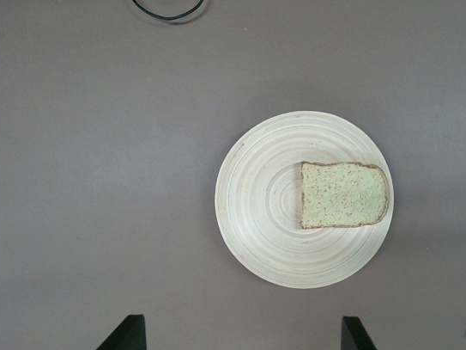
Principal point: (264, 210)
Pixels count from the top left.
Position of the bread w.r.t. the fingertips, camera axes x right, y up, z forward, in cm. -> (14.5, 8.7, 39.6)
Suppose the fingertips of the gripper sit at the origin. Along the camera axes, x right, y up, z forward, where is the darker crust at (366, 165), in cm? -> (17.7, 13.5, 38.2)
